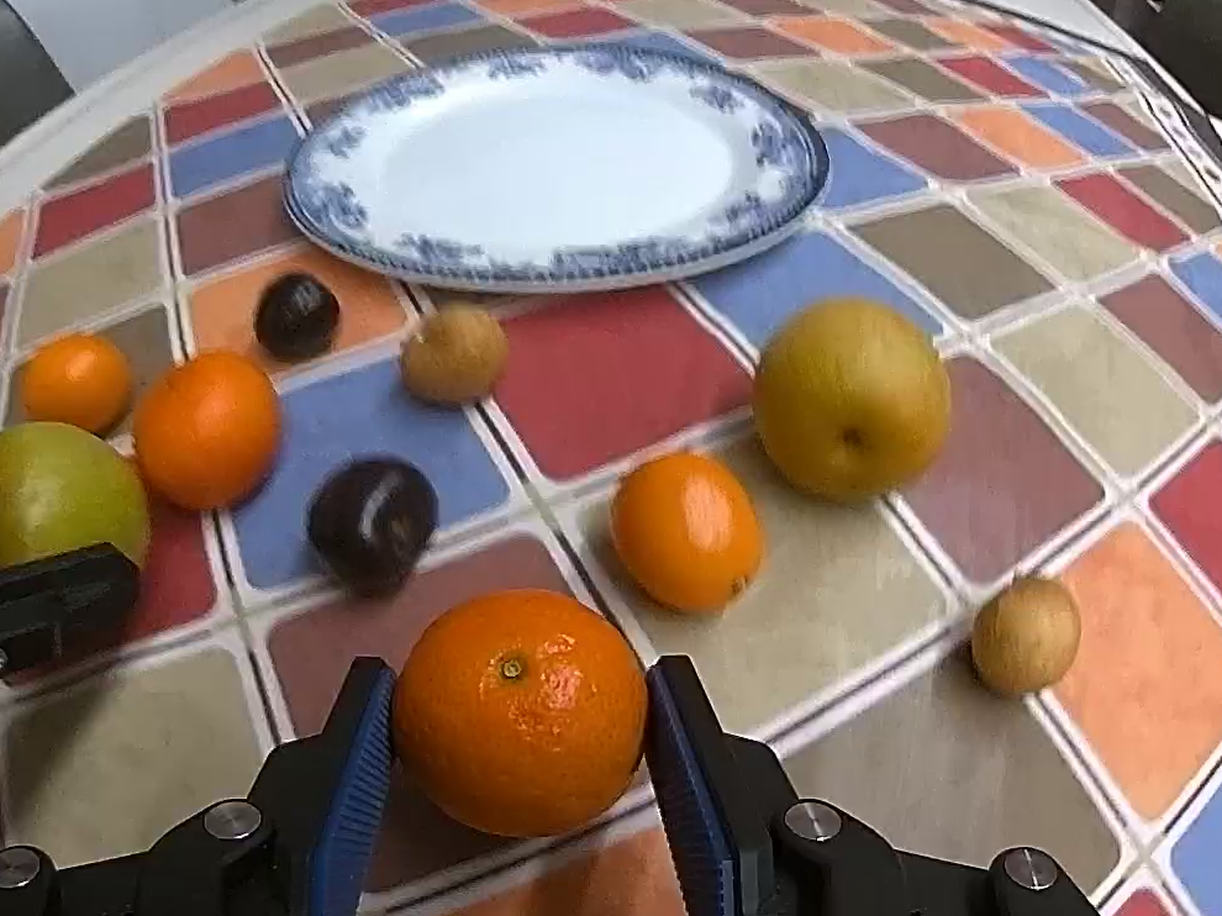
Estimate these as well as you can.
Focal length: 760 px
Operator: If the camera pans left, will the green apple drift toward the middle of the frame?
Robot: Yes.
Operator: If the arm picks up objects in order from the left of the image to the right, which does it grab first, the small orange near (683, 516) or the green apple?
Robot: The green apple.
